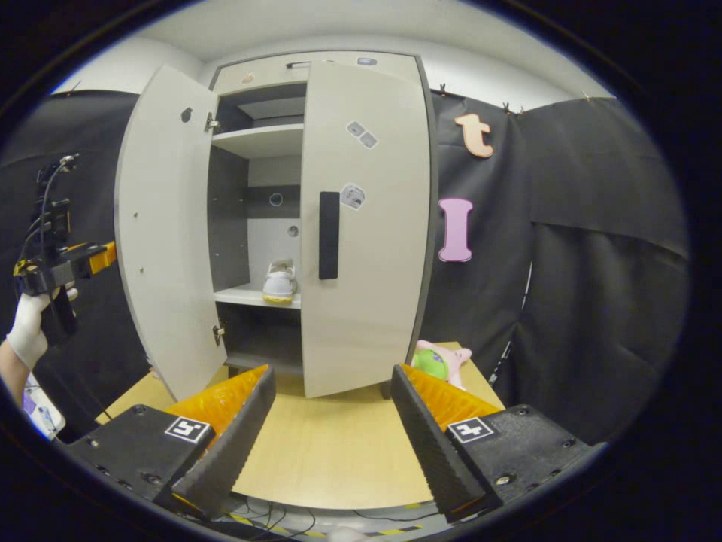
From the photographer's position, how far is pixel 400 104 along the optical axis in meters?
0.368

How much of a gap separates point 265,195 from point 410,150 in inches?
19.90

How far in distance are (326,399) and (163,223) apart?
63.3 cm

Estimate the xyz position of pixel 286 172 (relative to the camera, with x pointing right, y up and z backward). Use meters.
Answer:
(-0.231, 0.366, -0.691)

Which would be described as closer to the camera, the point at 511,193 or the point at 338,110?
the point at 338,110

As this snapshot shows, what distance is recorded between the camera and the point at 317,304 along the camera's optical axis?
0.420m

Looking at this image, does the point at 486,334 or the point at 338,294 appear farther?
the point at 486,334

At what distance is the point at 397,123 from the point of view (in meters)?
0.379

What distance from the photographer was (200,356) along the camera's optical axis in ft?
1.396

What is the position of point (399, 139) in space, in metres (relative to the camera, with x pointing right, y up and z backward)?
(0.082, 0.280, -0.390)

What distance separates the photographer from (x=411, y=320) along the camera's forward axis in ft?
1.679

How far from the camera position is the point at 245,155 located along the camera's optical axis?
59.6 cm

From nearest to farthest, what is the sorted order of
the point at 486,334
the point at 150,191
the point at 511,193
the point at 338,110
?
the point at 150,191 → the point at 338,110 → the point at 511,193 → the point at 486,334

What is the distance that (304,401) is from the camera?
0.566 m

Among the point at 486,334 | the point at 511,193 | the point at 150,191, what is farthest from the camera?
the point at 486,334

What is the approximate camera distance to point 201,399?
0.268ft

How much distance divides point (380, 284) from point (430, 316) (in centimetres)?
72.1

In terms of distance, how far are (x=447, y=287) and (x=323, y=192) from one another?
865 mm

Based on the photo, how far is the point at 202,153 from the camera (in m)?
0.386

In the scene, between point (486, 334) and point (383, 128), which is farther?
point (486, 334)

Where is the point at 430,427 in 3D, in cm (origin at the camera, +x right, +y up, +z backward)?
(3.2, -7.3, -7.8)

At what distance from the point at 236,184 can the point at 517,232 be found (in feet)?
3.909

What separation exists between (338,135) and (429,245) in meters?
0.295
